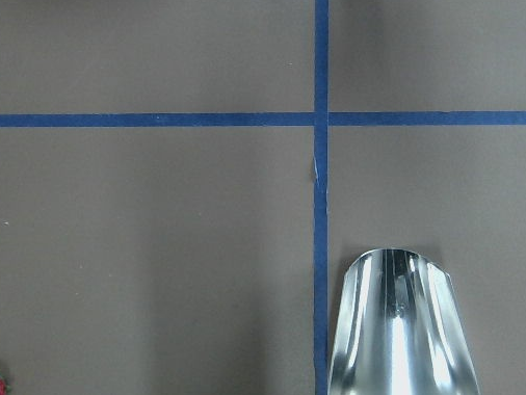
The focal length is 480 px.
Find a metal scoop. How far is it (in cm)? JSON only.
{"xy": [399, 349], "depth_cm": 32.2}
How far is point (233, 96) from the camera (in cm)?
36.2
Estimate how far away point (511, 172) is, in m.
0.34
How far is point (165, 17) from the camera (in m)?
0.37
